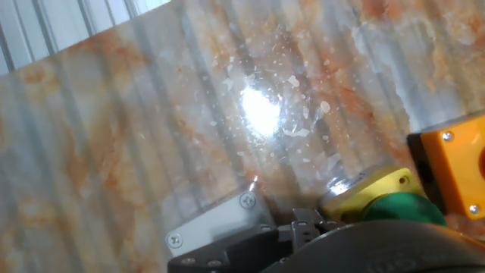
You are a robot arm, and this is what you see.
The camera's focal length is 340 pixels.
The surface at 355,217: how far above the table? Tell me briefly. Relative to the table, the height of the surface at 355,217 is 6.7 cm.
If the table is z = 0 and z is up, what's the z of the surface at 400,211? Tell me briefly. Measured up from the table, the surface at 400,211 is at 8.8 cm.
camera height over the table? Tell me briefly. The camera is 33.3 cm above the table.
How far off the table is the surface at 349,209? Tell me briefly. Measured up from the table, the surface at 349,209 is at 6.7 cm.
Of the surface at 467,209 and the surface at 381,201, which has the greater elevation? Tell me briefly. The one that's higher is the surface at 381,201.
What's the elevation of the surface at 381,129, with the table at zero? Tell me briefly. The surface at 381,129 is 0.0 cm above the table.
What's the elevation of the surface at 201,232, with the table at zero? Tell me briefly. Measured up from the table, the surface at 201,232 is at 8.4 cm.
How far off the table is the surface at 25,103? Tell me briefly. Relative to the table, the height of the surface at 25,103 is 0.0 cm.
